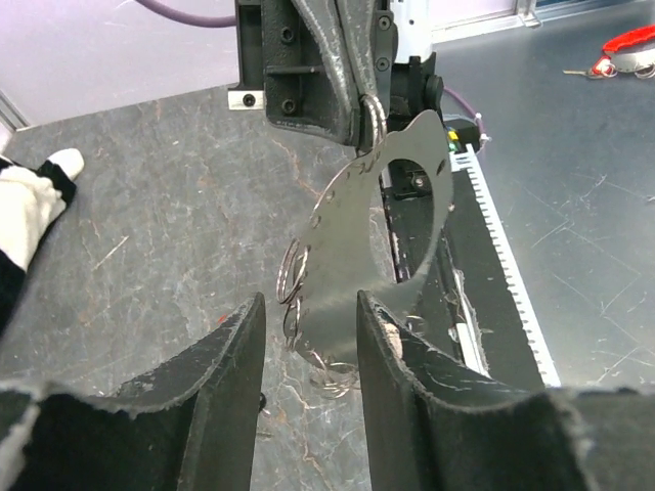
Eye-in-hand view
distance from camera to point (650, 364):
0.407 m.
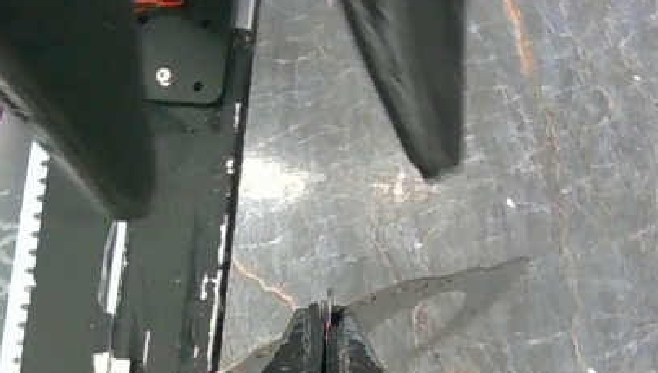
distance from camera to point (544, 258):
0.402 m.
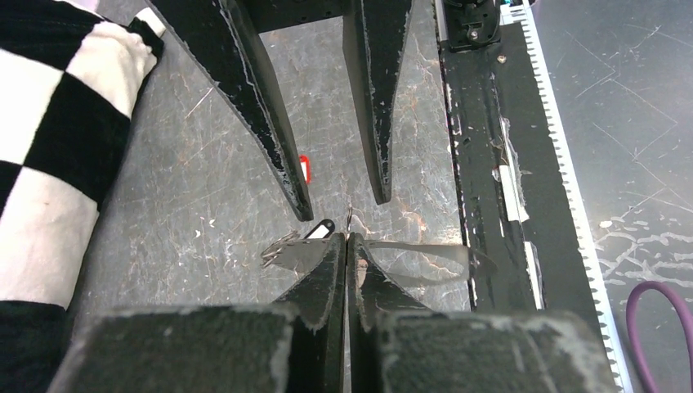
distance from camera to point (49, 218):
0.427 m.
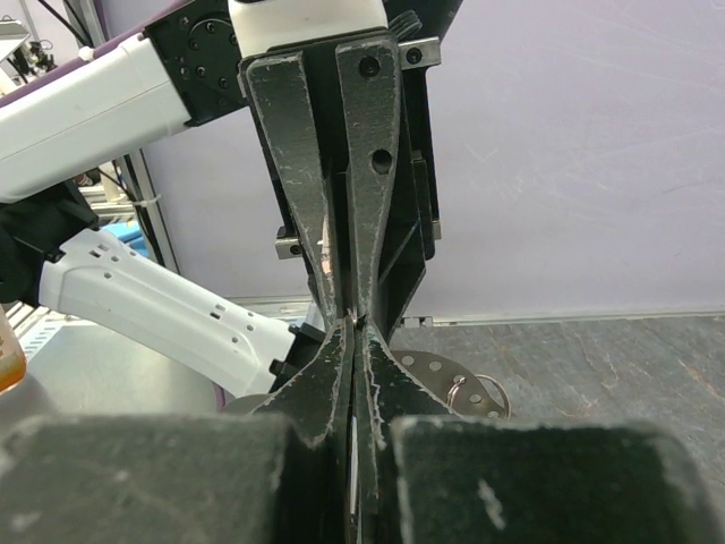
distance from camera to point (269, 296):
0.749 m.
